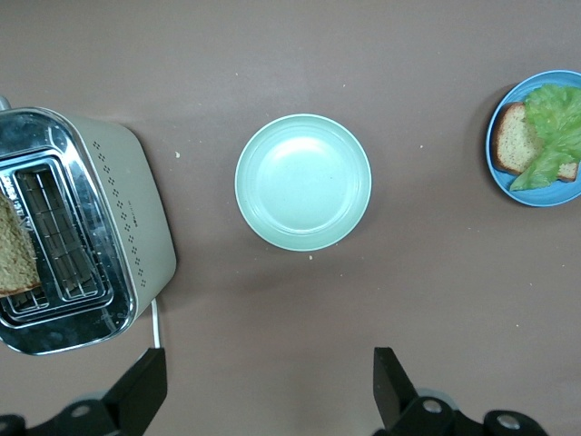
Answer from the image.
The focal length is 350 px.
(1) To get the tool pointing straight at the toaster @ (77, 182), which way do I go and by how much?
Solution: The move is 20.1 centimetres left and 8.5 centimetres up.
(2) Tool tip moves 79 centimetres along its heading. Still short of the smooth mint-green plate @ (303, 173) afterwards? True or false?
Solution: false
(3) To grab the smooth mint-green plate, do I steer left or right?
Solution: Should be right.
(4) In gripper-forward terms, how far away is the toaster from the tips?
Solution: It's 18.5 centimetres.
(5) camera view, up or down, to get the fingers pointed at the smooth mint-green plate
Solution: The answer is up.
